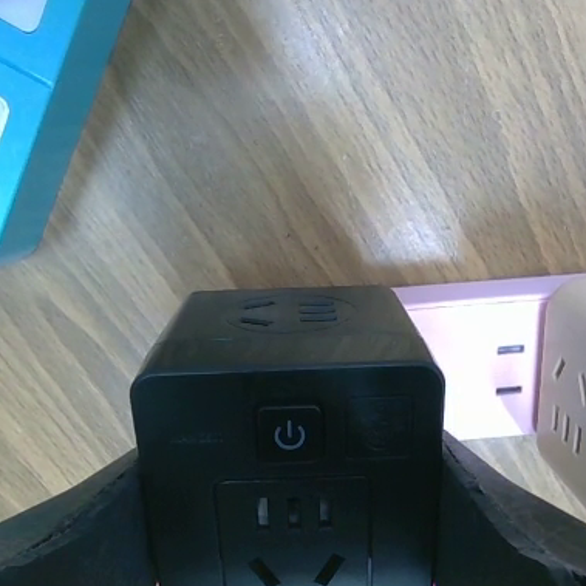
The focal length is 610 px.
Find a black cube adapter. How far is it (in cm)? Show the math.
Pixel: (289, 404)
Opposite edges: (140, 458), (441, 446)
Size in the image = √((441 - 140)² + (458 - 446)²) = 301 px
Real size ≈ 5.6 cm
Depth = focal length × real size / size in the image = 610 × 5.6 / 301 = 11.3 cm
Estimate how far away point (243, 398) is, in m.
0.11
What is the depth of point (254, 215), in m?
0.18
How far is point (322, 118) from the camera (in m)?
0.17
